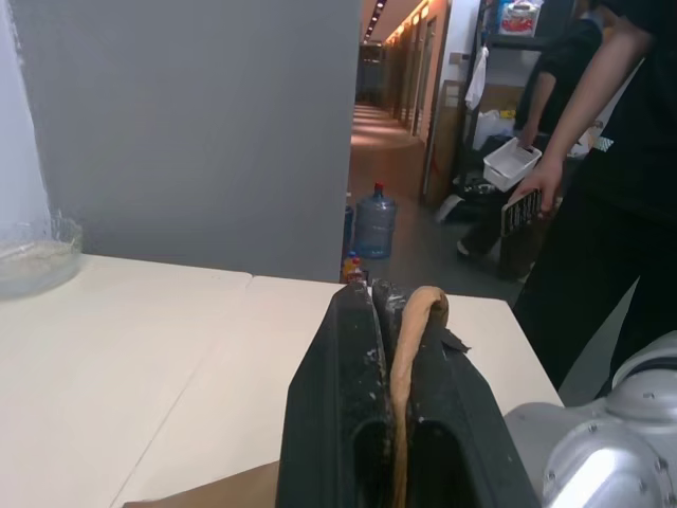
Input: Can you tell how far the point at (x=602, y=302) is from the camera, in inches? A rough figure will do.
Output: The point at (x=602, y=302) lies at roughly 33 inches from the camera.
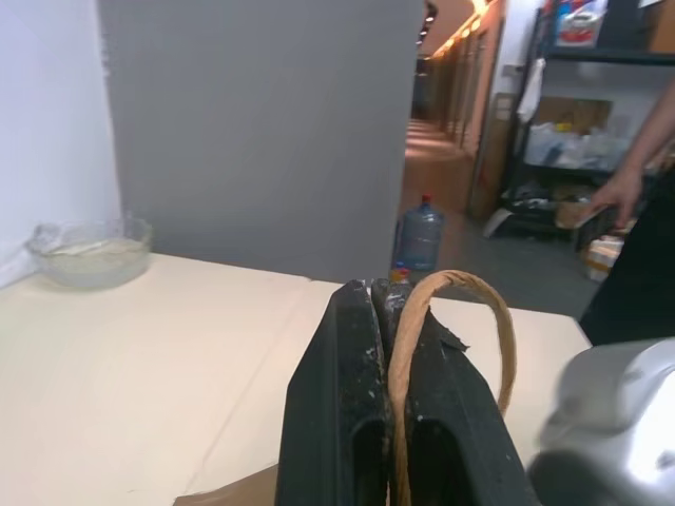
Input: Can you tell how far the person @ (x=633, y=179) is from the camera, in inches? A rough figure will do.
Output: The person @ (x=633, y=179) lies at roughly 33 inches from the camera.
